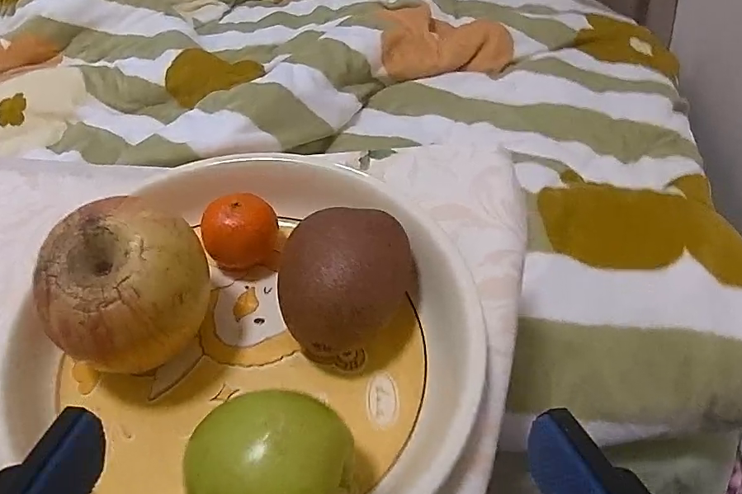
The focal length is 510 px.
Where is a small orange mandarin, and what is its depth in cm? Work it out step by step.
Pixel: (240, 230)
Edge pixels: (230, 194), (250, 272)
Apparent size = sqrt((250 - 230)**2 + (272 - 194)**2) = 81 px
Actual size ~ 3.7 cm
Distance from the camera = focal length * actual size / apparent size = 510 * 3.7 / 81 = 23.3 cm
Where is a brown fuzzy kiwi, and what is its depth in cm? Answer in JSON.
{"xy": [347, 279], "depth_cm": 18.7}
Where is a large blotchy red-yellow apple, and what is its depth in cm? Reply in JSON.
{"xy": [120, 286], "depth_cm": 16.9}
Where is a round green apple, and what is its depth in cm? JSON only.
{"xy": [269, 476], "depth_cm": 13.4}
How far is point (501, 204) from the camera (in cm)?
24.6
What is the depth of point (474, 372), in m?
0.165
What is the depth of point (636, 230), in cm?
35.8
